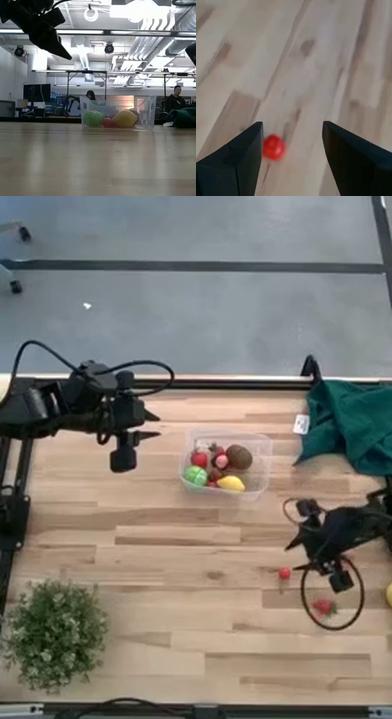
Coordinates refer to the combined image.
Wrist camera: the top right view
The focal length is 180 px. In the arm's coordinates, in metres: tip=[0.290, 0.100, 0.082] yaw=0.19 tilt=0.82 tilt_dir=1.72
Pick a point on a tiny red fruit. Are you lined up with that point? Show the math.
Tiny red fruit: pixel (274, 147)
Where the gripper would land, going straight down: (281, 153)
Error right in the picture ≈ -0.007 m
Error up in the picture ≈ 0.005 m
Picture right, in the arm's axes = (cos(yaw), sin(yaw)) = (cos(0.19), sin(0.19)) = (0.982, 0.189)
Picture up, in the arm's axes = (-sin(yaw), cos(yaw)) = (-0.189, 0.982)
Move = error right * picture right + error up * picture up = -0.007 * (0.982, 0.189) + 0.005 * (-0.189, 0.982) = (-0.008, 0.004) m
Goal = tip + move = (0.290, 0.100) + (-0.008, 0.004) = (0.282, 0.104) m
Length of the move = sqrt((-0.008)^2 + 0.004^2) = 0.009 m
Lined up (within 0.02 m)? 0.009 < 0.02, so yes
